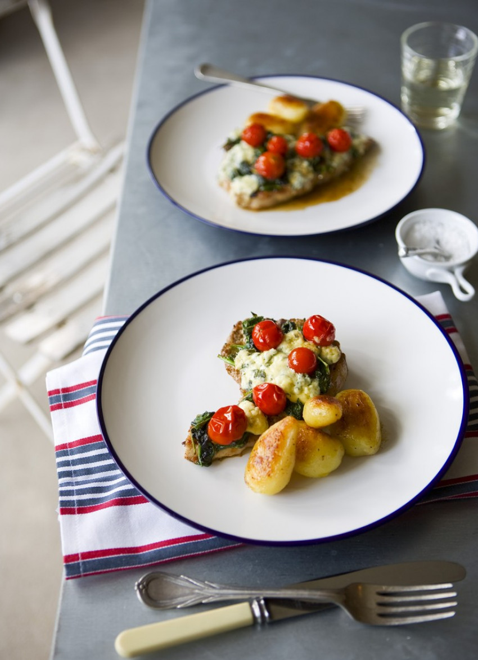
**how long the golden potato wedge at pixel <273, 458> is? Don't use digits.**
five centimetres

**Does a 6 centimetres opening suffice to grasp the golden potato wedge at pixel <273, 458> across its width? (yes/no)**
yes

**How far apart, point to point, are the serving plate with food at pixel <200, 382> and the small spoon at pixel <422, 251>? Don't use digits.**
twenty-three centimetres

